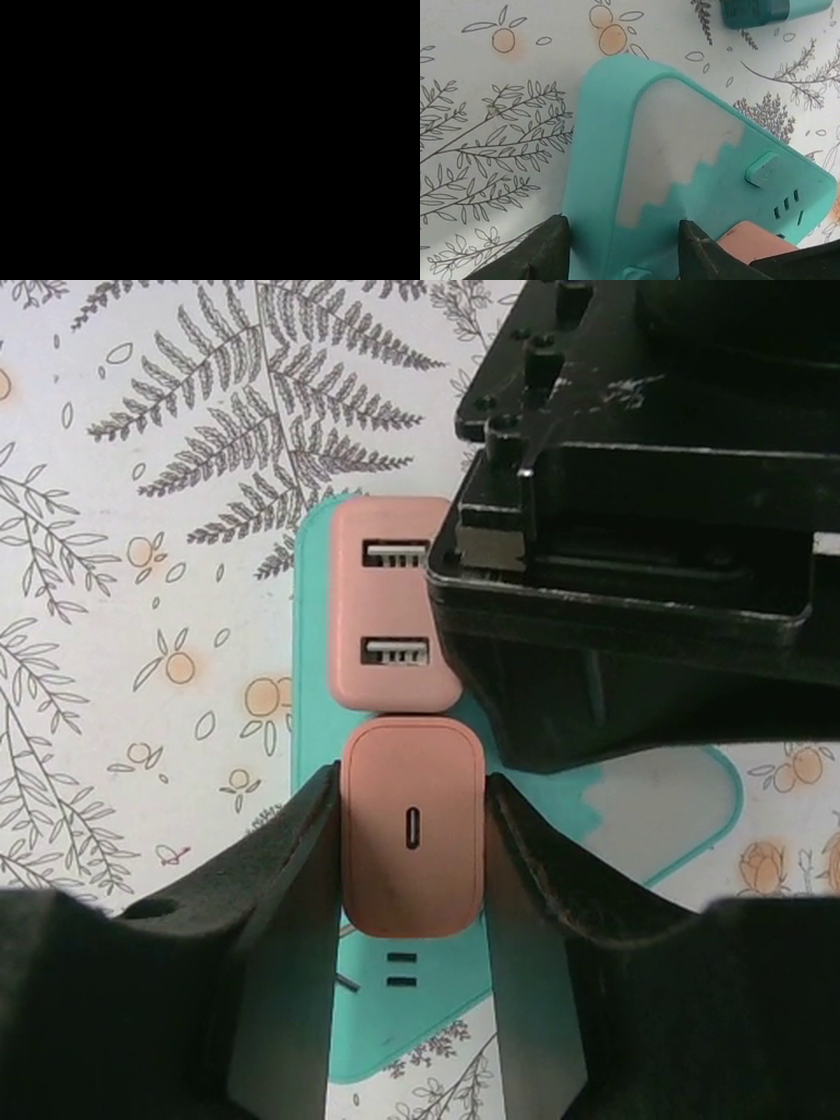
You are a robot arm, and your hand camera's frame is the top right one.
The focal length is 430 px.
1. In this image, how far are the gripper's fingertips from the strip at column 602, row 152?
Roughly 32 mm
